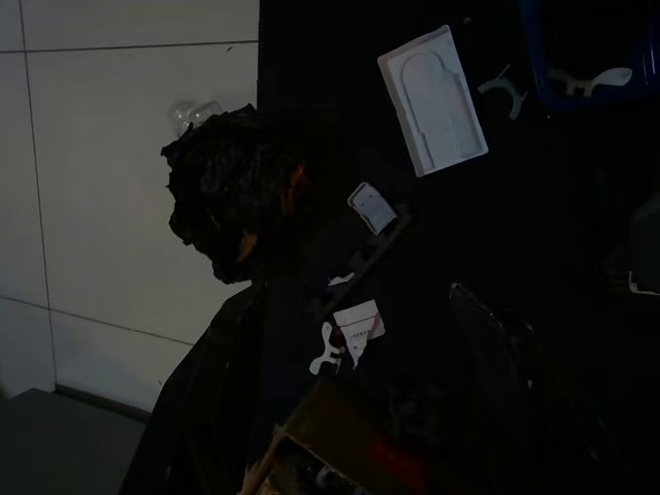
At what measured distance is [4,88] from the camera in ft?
2.667

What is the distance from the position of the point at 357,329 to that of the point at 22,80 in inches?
31.13

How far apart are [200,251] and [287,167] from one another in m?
0.195

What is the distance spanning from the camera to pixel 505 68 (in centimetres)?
50.4

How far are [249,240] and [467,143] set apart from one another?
1.086 feet

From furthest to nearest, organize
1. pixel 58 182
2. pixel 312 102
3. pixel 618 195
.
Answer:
pixel 58 182 > pixel 312 102 > pixel 618 195

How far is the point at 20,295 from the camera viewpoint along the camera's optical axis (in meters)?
0.937

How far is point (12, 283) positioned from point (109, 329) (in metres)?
0.279

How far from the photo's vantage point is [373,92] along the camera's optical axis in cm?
56.4

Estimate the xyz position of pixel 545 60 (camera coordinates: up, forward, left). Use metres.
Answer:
(0.184, 0.408, -0.205)

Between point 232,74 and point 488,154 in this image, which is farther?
point 232,74

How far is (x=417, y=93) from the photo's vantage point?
1.778 ft

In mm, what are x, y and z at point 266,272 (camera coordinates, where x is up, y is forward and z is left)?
(-39, 661, 108)

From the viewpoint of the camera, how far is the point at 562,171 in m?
0.507

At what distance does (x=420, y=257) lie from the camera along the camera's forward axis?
0.594 metres

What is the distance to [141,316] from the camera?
0.831 meters

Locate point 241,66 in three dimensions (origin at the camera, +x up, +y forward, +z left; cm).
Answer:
(27.3, 62.7, 14.1)

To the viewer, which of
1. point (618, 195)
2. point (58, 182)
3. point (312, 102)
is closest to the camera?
point (618, 195)

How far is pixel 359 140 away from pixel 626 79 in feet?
1.036

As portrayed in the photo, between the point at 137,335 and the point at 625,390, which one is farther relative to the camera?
the point at 137,335

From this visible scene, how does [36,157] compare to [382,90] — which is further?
[36,157]

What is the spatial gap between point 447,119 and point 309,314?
359 mm

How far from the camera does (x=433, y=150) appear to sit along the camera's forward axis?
1.802ft
